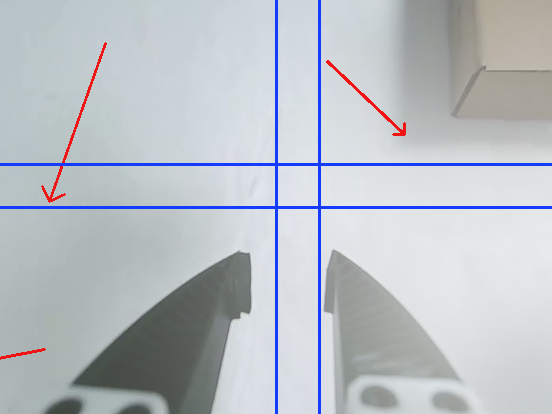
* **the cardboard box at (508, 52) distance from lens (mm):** 205
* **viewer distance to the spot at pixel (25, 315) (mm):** 239
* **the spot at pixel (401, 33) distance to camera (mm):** 266
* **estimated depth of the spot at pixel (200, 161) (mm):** 254
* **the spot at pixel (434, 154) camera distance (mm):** 244
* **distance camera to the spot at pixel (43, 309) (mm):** 239
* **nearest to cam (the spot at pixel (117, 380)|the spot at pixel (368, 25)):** spot at pixel (117, 380)
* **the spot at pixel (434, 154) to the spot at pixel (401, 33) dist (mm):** 84
